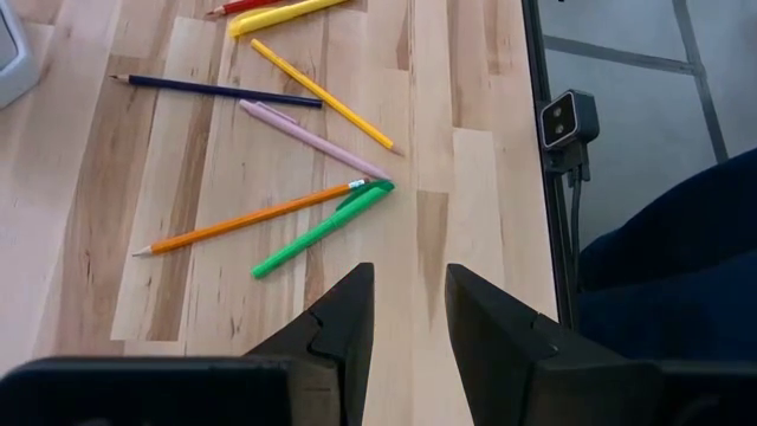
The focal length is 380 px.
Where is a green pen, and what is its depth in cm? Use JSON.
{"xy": [376, 189], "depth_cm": 33.5}
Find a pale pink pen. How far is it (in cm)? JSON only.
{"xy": [258, 110], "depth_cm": 33.6}
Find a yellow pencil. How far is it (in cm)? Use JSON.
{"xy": [258, 46], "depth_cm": 35.4}
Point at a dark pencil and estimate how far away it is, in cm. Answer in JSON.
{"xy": [137, 81], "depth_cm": 32.0}
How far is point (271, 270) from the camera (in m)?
0.308
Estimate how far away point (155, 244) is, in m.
0.290
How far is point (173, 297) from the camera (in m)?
0.287
